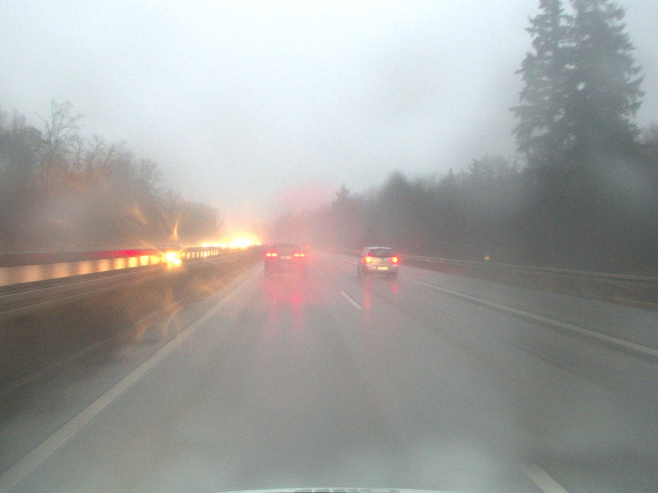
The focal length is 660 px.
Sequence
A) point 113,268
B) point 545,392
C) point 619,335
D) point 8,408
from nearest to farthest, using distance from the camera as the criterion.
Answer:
1. point 8,408
2. point 545,392
3. point 619,335
4. point 113,268

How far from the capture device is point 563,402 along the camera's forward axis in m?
6.72

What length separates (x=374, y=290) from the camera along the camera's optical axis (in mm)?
29695

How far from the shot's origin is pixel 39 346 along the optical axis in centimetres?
761

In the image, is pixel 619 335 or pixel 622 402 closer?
pixel 622 402

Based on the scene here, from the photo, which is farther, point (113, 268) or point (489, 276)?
point (489, 276)

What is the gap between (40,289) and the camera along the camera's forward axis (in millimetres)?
10965

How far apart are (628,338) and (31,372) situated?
363 inches

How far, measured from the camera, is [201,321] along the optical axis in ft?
43.3

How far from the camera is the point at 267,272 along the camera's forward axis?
2734 cm

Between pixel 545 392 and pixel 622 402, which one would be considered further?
pixel 545 392

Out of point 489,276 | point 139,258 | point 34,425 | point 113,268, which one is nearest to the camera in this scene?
point 34,425

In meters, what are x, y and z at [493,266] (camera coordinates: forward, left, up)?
(33.70, -8.30, -0.98)

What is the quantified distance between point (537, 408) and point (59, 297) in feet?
23.9

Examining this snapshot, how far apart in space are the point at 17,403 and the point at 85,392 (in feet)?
2.37

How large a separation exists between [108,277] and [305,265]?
43.5 feet

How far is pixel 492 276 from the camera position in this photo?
1329 inches

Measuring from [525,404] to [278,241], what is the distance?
21198 millimetres

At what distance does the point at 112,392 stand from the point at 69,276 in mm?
6224

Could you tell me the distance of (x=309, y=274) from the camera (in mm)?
27455

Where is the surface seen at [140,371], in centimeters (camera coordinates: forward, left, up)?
(788, 226, -142)

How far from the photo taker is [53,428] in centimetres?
555

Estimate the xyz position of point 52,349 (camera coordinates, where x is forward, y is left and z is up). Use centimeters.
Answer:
(770, 323, -115)
